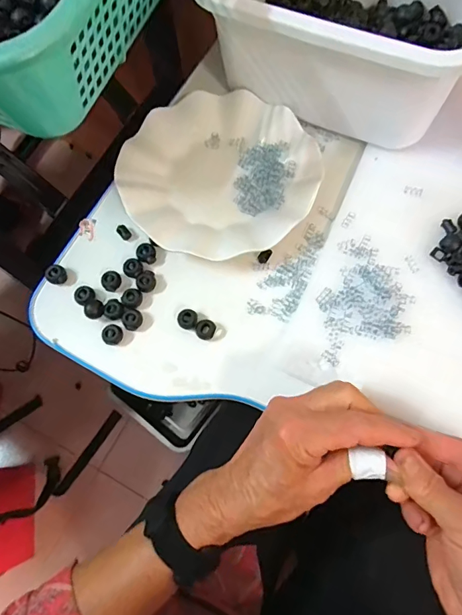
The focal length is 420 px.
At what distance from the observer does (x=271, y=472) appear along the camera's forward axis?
0.27 metres

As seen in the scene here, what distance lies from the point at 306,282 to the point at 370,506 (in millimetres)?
254

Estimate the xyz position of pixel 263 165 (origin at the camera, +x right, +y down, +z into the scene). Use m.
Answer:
(0.032, -0.139, 0.414)

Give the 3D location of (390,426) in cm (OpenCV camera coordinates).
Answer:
(10.5, 7.8, 27.8)

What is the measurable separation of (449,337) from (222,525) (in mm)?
236

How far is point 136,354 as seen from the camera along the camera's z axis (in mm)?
375

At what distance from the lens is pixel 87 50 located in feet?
0.92

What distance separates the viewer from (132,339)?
37.6 cm

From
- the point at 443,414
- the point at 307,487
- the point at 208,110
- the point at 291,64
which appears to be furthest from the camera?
the point at 208,110

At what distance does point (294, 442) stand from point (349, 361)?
0.368ft

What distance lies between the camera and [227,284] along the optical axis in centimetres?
38.5

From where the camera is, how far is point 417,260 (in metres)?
0.38

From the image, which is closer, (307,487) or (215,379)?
(307,487)

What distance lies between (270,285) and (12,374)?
856 mm

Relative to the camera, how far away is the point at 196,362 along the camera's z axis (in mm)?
368

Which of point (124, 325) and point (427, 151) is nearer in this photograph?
point (124, 325)

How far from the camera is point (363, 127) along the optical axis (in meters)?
0.41

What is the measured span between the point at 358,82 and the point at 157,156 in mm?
196

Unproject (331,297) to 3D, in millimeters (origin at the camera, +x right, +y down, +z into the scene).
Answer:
(88, -8, 369)

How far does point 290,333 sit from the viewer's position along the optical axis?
1.212 ft

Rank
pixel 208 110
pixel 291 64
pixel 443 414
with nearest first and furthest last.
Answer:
1. pixel 443 414
2. pixel 291 64
3. pixel 208 110

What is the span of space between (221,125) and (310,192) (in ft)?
0.40

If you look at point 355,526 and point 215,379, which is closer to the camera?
point 215,379
